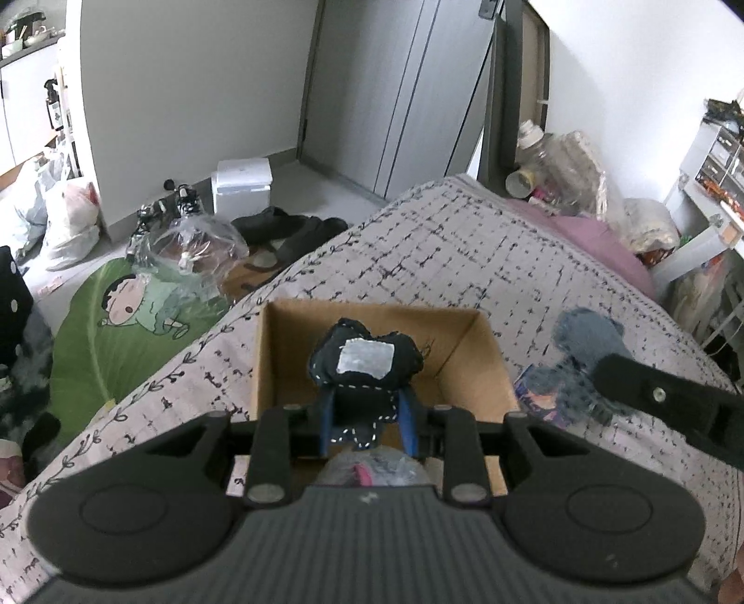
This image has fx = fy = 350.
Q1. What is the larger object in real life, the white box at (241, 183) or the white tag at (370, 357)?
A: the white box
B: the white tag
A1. A

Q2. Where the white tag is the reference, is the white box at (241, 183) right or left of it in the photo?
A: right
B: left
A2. B

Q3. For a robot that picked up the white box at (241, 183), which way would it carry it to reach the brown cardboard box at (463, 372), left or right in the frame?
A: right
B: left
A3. A

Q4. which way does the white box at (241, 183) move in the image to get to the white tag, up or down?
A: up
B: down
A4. B

